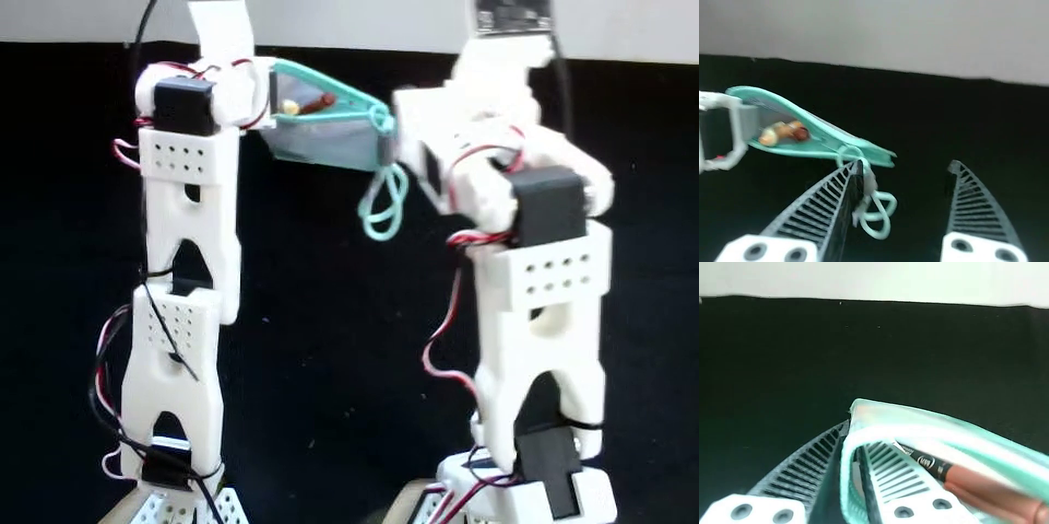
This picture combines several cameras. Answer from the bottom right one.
depth reading for the spot at x=940, y=370 - 13 inches
the spot at x=718, y=457 or the spot at x=1021, y=328 nearer camera - the spot at x=718, y=457
est. distance the spot at x=1021, y=328 to the spot at x=836, y=361 - 11 inches
the spot at x=901, y=376 z distance from camera - 13 inches
range to the spot at x=836, y=361 - 13 inches
distance the spot at x=794, y=513 to the spot at x=901, y=376 - 10 inches
larger camera distance the spot at x=892, y=339 or the spot at x=794, y=513 - the spot at x=892, y=339
